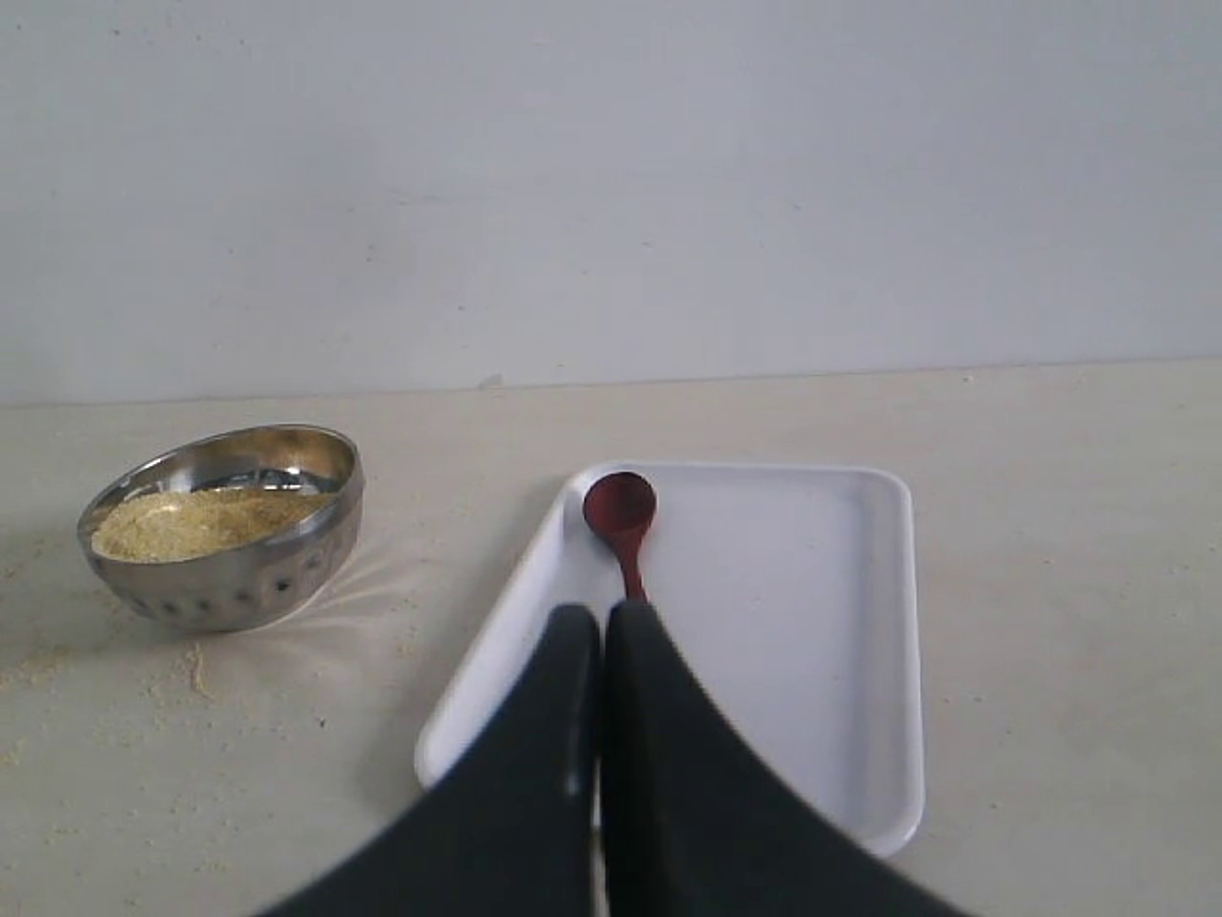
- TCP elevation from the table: 212mm
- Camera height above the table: 293mm
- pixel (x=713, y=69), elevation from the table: 220mm
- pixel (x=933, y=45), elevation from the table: 220mm
